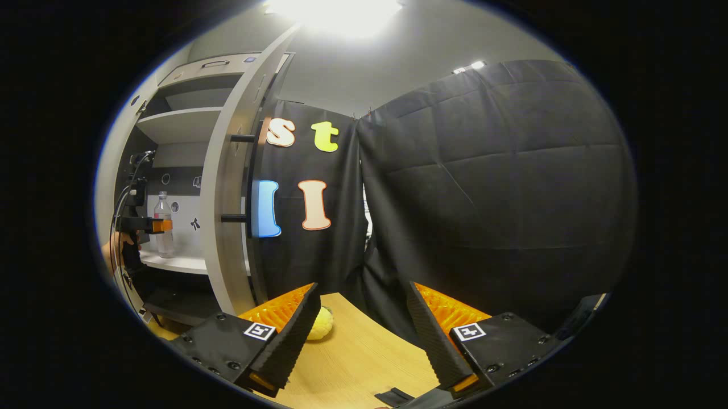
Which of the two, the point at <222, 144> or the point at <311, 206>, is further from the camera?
the point at <311, 206>
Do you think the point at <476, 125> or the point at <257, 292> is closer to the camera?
the point at <257, 292>
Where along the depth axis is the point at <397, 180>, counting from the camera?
0.866 m
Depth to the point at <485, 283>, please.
0.511 m
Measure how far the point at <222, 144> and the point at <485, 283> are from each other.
0.811 m
